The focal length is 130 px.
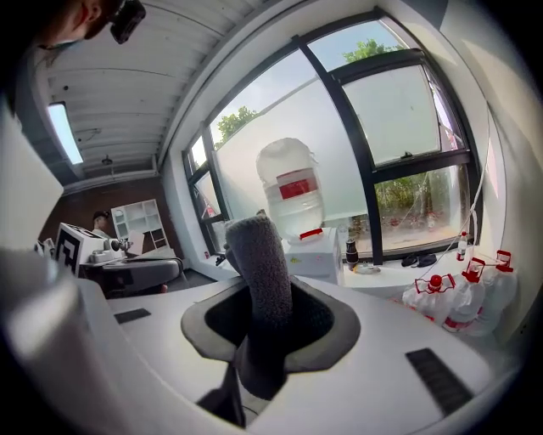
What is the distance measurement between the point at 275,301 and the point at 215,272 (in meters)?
2.230

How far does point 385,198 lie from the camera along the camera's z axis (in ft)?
2.593

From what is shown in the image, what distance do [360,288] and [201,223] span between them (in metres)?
2.632

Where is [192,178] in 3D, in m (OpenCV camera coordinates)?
(-1.519, -0.695, 2.164)

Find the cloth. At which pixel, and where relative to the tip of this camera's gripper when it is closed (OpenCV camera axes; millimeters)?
(259,256), offset (-1, -28, -30)

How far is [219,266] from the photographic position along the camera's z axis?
5.816 feet

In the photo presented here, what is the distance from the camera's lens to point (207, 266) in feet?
6.771

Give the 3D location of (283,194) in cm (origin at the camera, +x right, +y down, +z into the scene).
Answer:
(4.9, -8.5, 52.9)

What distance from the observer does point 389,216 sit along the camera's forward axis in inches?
31.95

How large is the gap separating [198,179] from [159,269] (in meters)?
2.478

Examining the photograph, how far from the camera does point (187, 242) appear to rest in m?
2.359

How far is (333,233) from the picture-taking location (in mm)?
602

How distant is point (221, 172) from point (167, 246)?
91.99 inches

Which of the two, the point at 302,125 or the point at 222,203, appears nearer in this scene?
the point at 302,125

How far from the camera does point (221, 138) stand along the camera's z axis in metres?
1.561

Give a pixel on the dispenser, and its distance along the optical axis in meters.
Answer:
(316,251), 0.489 meters

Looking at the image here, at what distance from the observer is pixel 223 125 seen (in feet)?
4.853

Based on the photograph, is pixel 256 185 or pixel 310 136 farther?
pixel 256 185

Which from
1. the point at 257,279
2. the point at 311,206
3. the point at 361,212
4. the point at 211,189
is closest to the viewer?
the point at 257,279
